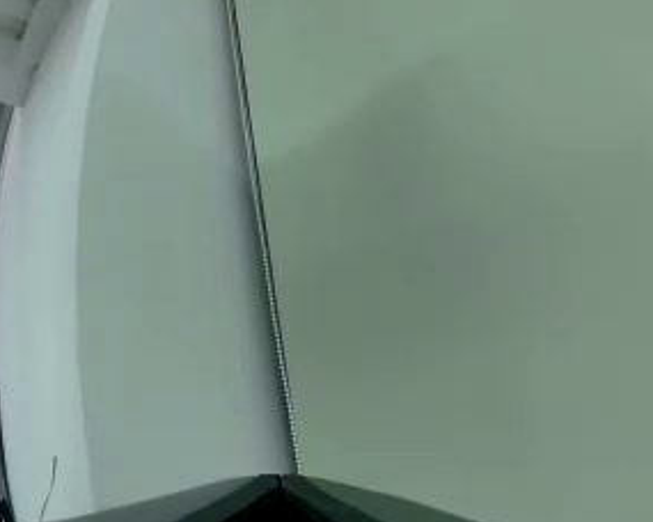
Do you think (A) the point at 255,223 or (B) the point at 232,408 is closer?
(B) the point at 232,408

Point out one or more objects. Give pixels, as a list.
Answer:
- blind [610, 154]

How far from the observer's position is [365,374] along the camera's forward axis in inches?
11.99

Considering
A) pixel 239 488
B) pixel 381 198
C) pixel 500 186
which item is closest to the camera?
pixel 239 488

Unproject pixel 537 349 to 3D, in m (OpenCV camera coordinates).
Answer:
(0.152, 0.059, 0.225)

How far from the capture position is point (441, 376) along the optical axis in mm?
264

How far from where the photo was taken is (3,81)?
1.025 meters

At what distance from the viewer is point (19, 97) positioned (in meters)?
1.107

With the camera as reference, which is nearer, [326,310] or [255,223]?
[326,310]

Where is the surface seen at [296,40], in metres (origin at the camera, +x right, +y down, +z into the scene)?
(-0.033, -0.288, 0.420)

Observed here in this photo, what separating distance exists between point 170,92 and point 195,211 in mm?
165

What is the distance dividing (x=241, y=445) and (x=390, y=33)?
45.2 centimetres

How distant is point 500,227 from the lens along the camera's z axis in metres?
0.255

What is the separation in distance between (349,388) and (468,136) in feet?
0.803

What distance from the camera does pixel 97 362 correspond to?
23.1cm

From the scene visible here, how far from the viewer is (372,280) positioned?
0.316 m

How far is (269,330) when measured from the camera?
0.397m

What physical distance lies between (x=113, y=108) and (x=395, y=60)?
0.952 ft
